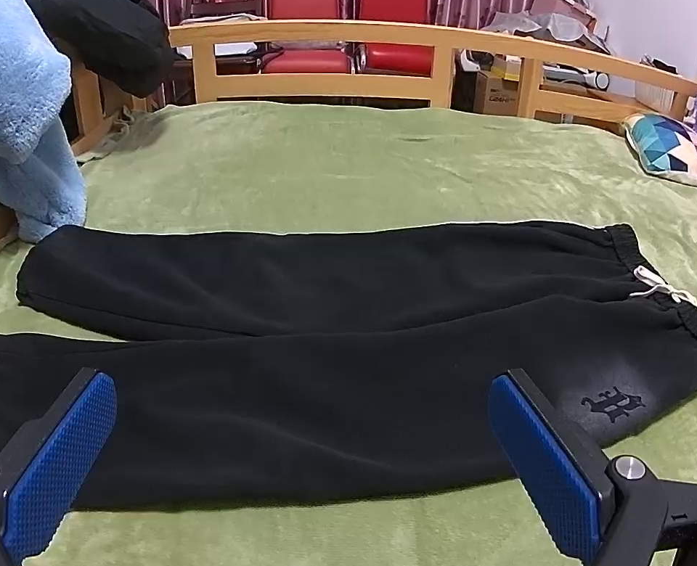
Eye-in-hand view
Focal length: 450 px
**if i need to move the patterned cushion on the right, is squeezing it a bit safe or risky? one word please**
safe

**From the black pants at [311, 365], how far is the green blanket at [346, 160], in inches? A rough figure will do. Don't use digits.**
twenty-two inches

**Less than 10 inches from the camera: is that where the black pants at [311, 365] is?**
no

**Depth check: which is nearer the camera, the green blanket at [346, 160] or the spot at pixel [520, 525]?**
the spot at pixel [520, 525]

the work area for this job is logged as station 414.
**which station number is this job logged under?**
it's logged under station 414.

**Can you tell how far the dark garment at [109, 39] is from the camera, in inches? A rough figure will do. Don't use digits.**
twenty-six inches

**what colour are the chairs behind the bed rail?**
bright red

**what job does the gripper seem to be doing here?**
probably folding the pants

